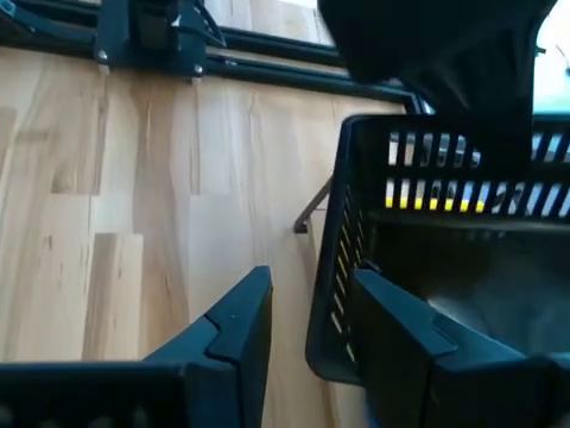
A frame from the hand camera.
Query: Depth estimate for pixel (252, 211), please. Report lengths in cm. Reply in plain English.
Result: Somewhere near 42.4 cm.
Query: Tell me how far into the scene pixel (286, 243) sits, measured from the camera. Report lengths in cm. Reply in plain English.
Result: I'd say 41.6 cm.
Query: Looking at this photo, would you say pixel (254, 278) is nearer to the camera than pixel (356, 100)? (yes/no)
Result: yes
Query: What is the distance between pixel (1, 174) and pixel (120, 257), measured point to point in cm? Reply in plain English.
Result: I'd say 14.2 cm.
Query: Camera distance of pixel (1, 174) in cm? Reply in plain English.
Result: 35.9 cm from the camera.
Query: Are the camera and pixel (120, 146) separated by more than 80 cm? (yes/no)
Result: no
